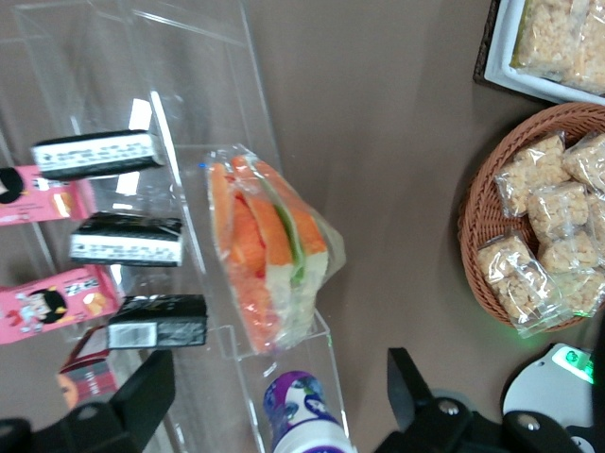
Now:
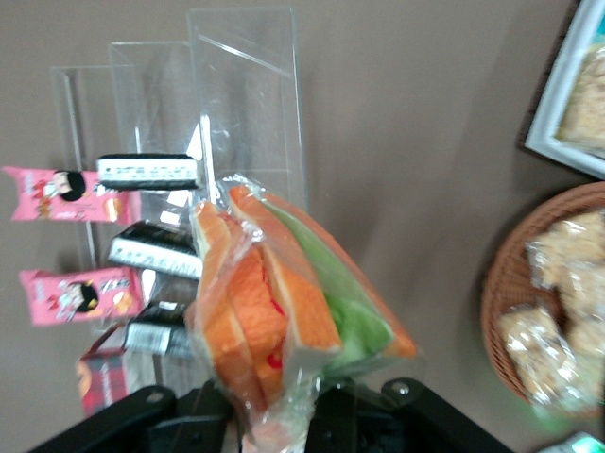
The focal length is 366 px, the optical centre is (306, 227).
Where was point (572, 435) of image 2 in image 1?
[551, 348]
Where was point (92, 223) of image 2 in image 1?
[40, 224]
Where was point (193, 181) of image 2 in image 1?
[151, 158]
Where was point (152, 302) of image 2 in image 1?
[128, 298]
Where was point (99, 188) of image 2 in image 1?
[41, 182]
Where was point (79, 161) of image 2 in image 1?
[9, 157]
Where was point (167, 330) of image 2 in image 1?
[153, 324]
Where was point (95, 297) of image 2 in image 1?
[62, 304]
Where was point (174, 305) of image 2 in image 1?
[153, 297]
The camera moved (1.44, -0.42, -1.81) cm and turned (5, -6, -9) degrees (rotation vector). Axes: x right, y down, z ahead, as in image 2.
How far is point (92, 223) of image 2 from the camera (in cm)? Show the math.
Same point in image 1: (40, 224)
Lens distortion: small
Corrected for the turn = (40, 224) rotated by (-5, 6, 9) degrees = (96, 219)
Shift in x = 96 - 92 = 4 px, too small to triangulate
Depth ≈ 41.4 cm
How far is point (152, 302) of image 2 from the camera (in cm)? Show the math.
Same point in image 1: (128, 298)
Lens distortion: small
Corrected for the turn = (128, 298) rotated by (-5, 6, 9) degrees = (160, 302)
Shift in x = 160 - 152 = 8 px, too small to triangulate
Depth ≈ 33.4 cm
